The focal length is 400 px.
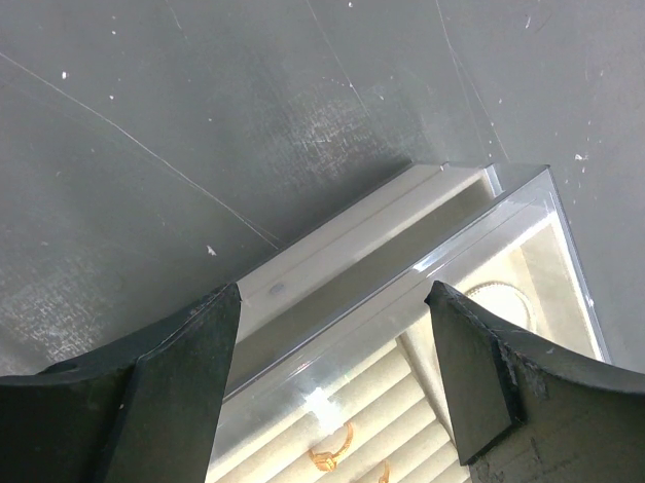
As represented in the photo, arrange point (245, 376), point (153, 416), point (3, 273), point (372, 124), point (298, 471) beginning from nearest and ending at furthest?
point (153, 416)
point (245, 376)
point (298, 471)
point (3, 273)
point (372, 124)

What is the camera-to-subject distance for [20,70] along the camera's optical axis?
0.180 metres

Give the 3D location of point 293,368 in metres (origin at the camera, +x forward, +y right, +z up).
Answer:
(0.137, -0.010, -0.043)

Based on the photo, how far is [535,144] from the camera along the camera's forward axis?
279 millimetres

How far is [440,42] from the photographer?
24.1 centimetres

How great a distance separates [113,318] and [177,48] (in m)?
0.142

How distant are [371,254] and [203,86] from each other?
122 mm

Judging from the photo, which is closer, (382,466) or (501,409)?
(501,409)

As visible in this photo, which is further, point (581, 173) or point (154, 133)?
point (581, 173)

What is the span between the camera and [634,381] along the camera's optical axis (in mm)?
60

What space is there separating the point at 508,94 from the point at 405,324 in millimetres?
197

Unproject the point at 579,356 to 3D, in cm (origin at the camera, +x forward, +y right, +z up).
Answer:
(8.2, 5.4, -2.4)

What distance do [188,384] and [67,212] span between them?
0.142 m

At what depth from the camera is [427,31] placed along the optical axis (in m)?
0.237

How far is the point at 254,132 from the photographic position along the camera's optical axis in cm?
21.8

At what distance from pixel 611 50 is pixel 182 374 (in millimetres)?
350

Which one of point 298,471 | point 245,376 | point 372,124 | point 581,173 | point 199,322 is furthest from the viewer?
point 581,173

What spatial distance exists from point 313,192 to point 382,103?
67 mm

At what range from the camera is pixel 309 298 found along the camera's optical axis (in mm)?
170

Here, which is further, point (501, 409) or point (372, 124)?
point (372, 124)

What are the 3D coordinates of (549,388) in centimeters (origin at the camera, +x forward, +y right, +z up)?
(6.5, 3.8, -2.4)

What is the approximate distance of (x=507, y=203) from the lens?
6.06 inches

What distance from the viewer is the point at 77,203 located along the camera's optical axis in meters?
0.198
